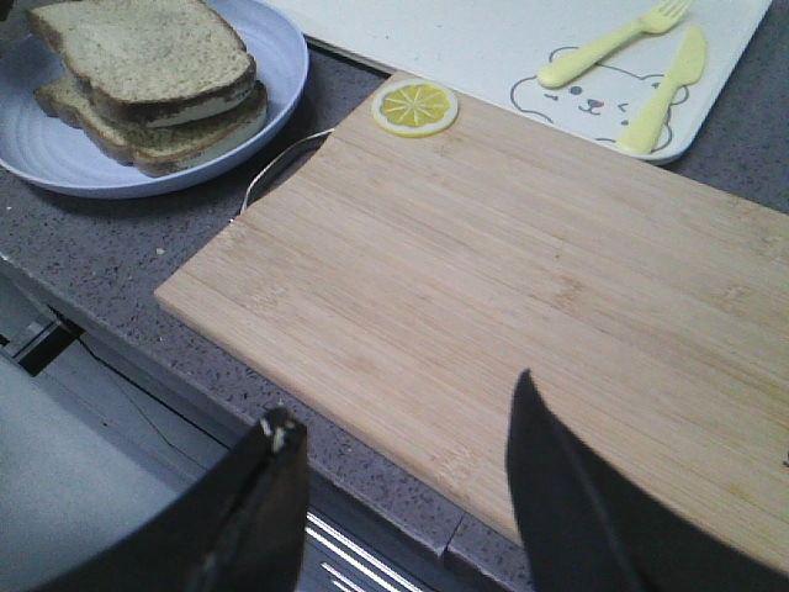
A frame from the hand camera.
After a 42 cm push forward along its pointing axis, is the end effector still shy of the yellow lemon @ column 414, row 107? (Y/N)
N

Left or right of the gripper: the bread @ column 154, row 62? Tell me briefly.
That's left.

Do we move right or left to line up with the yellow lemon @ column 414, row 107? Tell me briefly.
Right, no doubt.

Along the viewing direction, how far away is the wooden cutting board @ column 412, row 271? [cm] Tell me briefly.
Maybe 33.2 cm.

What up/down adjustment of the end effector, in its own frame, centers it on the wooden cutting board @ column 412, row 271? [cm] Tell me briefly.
Move the gripper 4.1 cm down.

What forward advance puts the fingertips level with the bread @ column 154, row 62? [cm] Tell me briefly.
I'd say 31.0 cm.

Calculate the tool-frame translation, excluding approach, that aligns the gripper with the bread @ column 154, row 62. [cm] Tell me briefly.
Move 15.4 cm left and 6.5 cm up.

